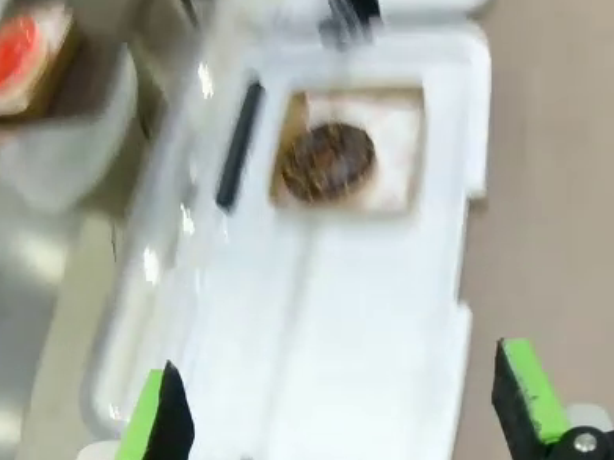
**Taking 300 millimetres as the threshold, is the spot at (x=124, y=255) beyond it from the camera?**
Yes.

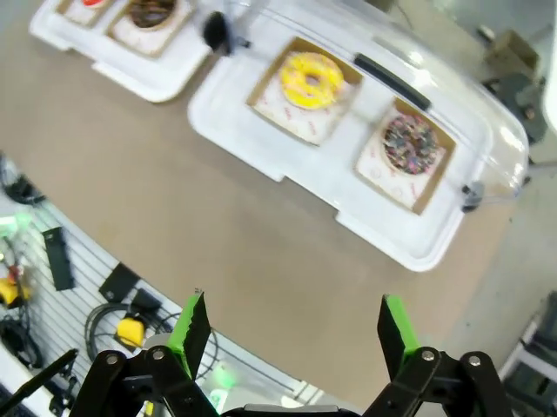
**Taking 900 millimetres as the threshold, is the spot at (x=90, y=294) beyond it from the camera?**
No.

